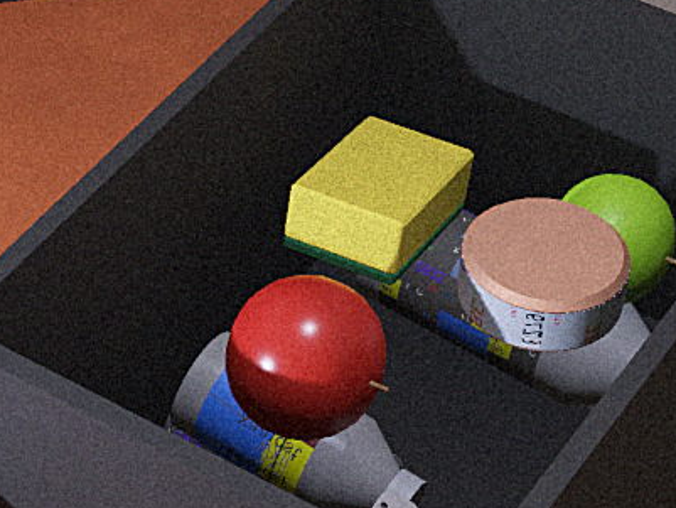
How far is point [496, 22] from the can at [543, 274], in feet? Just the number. 0.7
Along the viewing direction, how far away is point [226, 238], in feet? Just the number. 4.4
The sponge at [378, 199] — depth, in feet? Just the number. 4.1
